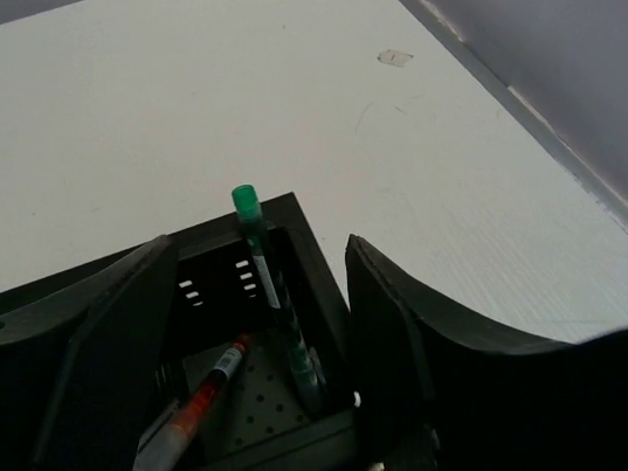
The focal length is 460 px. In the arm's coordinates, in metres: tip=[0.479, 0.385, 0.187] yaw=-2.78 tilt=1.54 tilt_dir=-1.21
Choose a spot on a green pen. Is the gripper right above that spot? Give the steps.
Green pen: pixel (277, 285)
Where the gripper would land: (276, 337)
Gap right in the image ≈ 0.002 m
Gap up in the image ≈ 0.011 m
Image right, in the arm's axes = (cos(yaw), sin(yaw)) = (cos(-2.78), sin(-2.78)) = (-0.935, -0.354)
Image up, in the arm's axes = (-sin(yaw), cos(yaw)) = (0.354, -0.935)
Move = gap right × image right + gap up × image up = 0.002 × (-0.935, -0.354) + 0.011 × (0.354, -0.935) = (0.002, -0.011) m
New position = tip + move = (0.479, 0.385) + (0.002, -0.011) = (0.481, 0.374) m
Length of the move = √(0.002² + (-0.011)²) = 0.011 m
Lined up (within 0.02 m)? 0.011 < 0.02, so yes
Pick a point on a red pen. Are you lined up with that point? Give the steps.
Red pen: pixel (199, 404)
Where the gripper would land: (276, 337)
Gap right in the image ≈ -0.029 m
Gap up in the image ≈ -0.034 m
Image right, in the arm's axes = (cos(yaw), sin(yaw)) = (cos(-2.78), sin(-2.78)) = (-0.935, -0.354)
Image up, in the arm's axes = (-sin(yaw), cos(yaw)) = (0.354, -0.935)
Move = gap right × image right + gap up × image up = -0.029 × (-0.935, -0.354) + (-0.034) × (0.354, -0.935) = (0.015, 0.042) m
New position = tip + move = (0.479, 0.385) + (0.015, 0.042) = (0.494, 0.427) m
Length of the move = √(0.015² + 0.042²) = 0.045 m
Lined up (within 0.02 m)? 0.045 ≥ 0.02, so no
